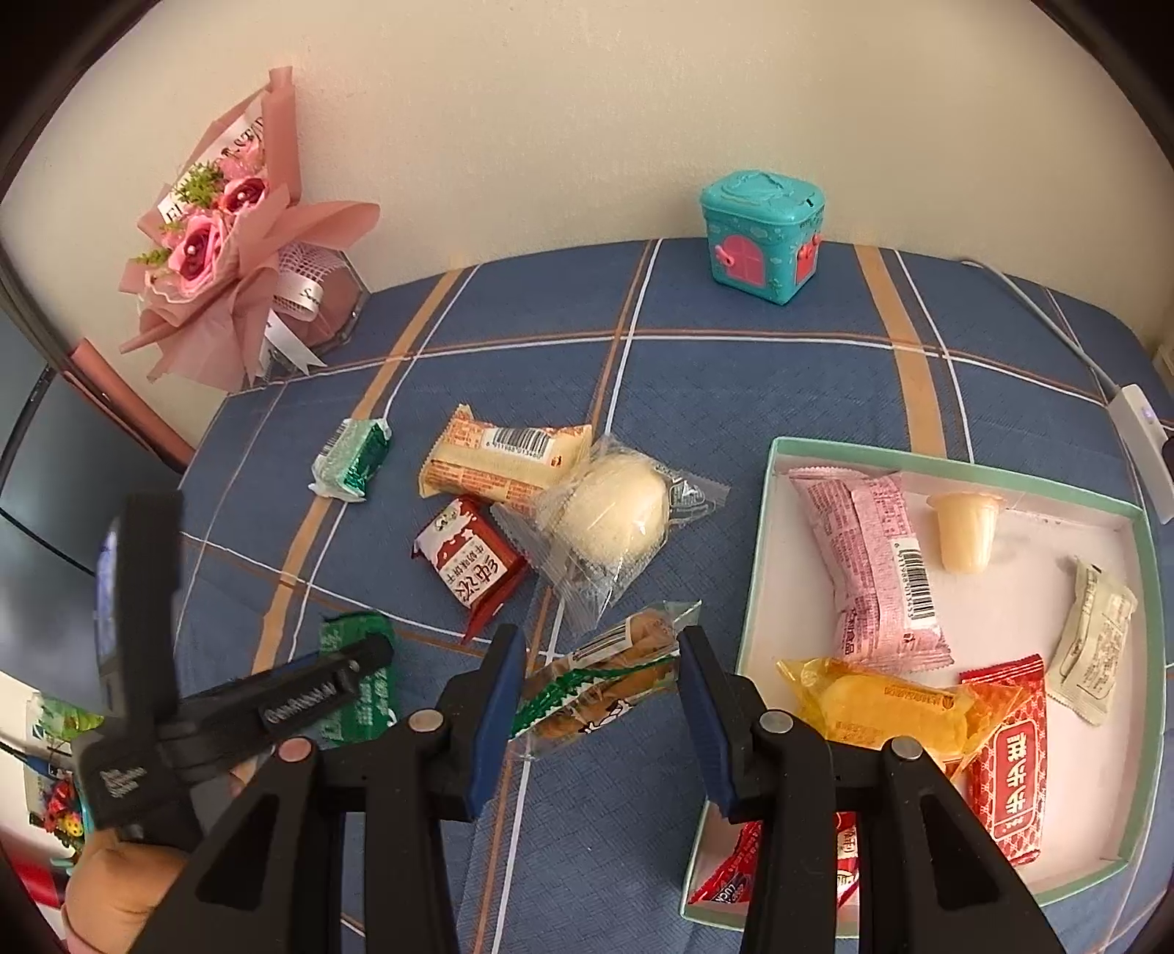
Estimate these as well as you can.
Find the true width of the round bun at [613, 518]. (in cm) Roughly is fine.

Best guess: 5 cm.

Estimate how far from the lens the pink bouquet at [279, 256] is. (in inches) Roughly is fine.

11 in or so.

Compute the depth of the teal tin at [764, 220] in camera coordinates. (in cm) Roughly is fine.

Looks like 24 cm.

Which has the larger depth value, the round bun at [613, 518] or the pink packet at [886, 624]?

The round bun is the farther one.

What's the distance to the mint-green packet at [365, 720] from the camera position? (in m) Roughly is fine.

Somewhere near 0.19 m.

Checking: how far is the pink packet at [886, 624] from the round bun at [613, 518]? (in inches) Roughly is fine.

5 in or so.

